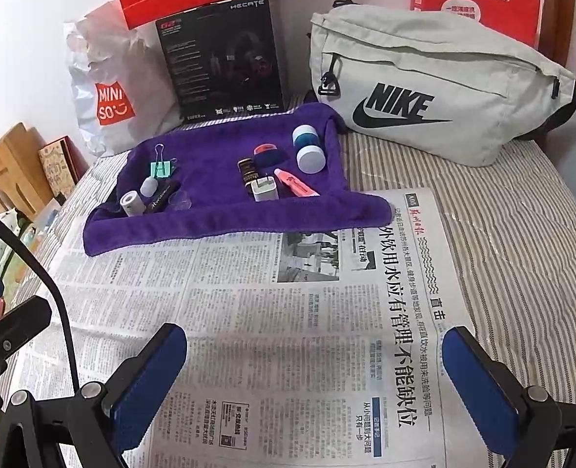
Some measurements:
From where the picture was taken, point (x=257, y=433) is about 196 millimetres away.
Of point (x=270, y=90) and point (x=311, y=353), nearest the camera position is point (x=311, y=353).
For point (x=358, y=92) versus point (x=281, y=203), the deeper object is point (x=358, y=92).
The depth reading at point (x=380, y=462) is 166 millimetres.
